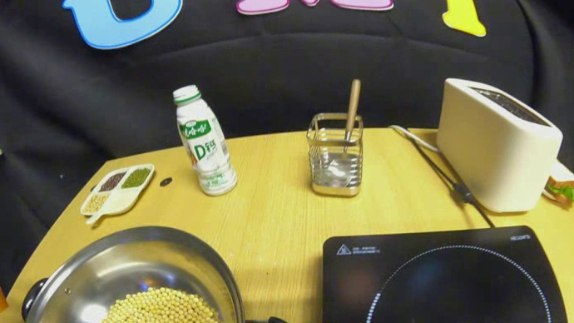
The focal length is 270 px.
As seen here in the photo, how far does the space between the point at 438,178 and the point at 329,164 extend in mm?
204

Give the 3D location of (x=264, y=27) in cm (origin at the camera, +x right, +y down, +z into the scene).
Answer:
(-4.1, -37.9, 58.0)

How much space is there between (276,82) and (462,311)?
0.648 meters

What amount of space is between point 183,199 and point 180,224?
0.230 feet

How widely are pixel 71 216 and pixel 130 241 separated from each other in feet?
1.169

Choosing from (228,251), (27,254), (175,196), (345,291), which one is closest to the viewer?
(345,291)

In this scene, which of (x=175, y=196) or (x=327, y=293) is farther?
(x=175, y=196)

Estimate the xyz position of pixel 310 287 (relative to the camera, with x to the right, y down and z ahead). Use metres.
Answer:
(0.030, 0.154, 0.262)

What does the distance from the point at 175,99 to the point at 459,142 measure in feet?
1.472

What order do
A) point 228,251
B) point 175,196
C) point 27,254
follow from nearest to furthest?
point 228,251 → point 175,196 → point 27,254

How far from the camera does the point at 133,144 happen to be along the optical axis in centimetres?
70.4

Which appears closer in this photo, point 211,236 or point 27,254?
point 211,236

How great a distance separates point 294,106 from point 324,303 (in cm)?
59.2

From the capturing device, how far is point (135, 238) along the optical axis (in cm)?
25.3

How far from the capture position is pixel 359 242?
0.254m

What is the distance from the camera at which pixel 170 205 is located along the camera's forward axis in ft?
1.411

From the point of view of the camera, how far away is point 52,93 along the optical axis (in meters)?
0.519

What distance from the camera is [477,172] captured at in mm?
331

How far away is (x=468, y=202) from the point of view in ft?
1.095

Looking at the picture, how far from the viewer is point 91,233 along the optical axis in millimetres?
383

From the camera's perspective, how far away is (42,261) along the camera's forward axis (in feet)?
1.049

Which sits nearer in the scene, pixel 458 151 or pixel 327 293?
pixel 327 293

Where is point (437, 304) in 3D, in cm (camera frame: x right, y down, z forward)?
(13.8, 12.7, 17.5)
